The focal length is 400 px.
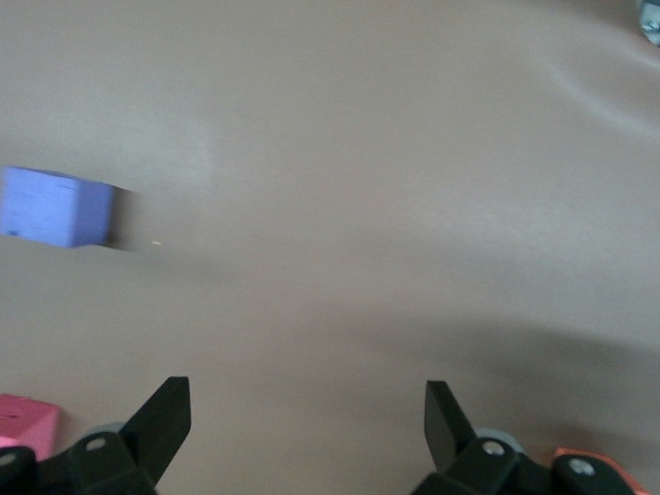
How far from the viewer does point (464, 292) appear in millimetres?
415

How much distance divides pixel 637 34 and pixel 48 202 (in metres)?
0.570

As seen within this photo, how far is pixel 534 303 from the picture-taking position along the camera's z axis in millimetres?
418

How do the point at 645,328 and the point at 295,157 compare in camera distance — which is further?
the point at 645,328

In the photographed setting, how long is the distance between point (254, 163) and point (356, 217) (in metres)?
0.114

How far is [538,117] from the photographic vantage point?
0.396 metres

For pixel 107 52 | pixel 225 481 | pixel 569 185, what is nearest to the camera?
pixel 107 52

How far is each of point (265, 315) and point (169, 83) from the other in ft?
0.806

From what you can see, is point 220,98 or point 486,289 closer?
point 220,98

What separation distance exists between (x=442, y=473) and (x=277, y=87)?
0.371 meters

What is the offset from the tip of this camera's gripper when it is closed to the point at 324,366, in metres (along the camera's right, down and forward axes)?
(0.001, 0.058, 0.255)

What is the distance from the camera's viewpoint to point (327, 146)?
39.4 cm

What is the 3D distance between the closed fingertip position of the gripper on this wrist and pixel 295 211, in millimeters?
258

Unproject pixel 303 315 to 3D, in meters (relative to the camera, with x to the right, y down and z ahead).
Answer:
(-0.030, 0.065, 0.413)

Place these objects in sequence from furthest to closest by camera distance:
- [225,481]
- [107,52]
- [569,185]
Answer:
1. [225,481]
2. [569,185]
3. [107,52]

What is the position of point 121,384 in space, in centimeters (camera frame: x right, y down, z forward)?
(-22.3, 13.9, 41.6)

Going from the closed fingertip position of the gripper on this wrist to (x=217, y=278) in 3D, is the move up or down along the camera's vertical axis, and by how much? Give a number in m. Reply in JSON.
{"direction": "up", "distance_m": 0.035}

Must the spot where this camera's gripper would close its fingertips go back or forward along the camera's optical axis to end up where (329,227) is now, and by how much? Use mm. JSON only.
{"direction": "forward", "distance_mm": 239}

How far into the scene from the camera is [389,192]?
1.314 feet

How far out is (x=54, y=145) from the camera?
38.5 centimetres

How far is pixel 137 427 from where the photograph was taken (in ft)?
0.378

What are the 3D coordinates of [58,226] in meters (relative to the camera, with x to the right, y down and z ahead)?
(-0.235, -0.022, 0.338)

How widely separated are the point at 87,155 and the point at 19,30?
0.125m

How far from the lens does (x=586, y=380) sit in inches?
16.94

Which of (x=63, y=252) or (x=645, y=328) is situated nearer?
(x=63, y=252)

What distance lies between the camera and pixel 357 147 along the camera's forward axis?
1.294 ft

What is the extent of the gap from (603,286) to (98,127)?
0.538 metres
